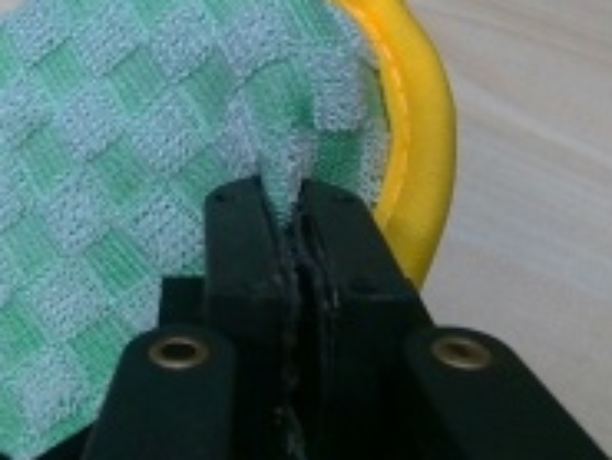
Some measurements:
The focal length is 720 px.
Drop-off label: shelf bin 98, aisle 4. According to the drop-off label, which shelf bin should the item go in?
Shelf bin 98.
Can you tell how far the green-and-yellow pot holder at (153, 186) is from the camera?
That's 10.6 cm.
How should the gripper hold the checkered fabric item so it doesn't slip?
Pinch the cloth firmly between both jaws.
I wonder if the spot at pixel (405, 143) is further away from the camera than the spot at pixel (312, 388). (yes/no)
yes
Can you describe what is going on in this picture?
A black two-jawed gripper is reaching in from the bottom of the view and pinching a fold of checkered fabric. The fabric is green and grayish with a thick yellow border, and it rests on a pale, wood-grained surface.
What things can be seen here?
A black gripper, a green-and-gray checkered cloth item with yellow edging, and a pale wood-grained surface.
